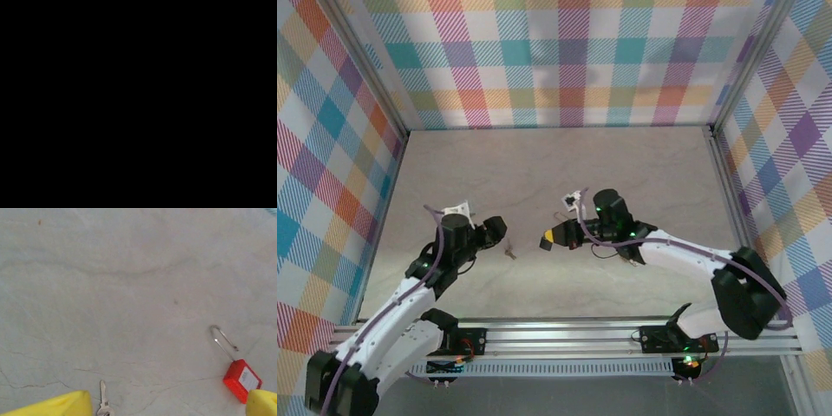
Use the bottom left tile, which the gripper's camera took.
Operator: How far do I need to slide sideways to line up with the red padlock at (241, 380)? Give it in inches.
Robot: 3.8 inches right, approximately.
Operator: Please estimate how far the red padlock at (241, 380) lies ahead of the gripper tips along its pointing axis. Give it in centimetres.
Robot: 16.3 centimetres.
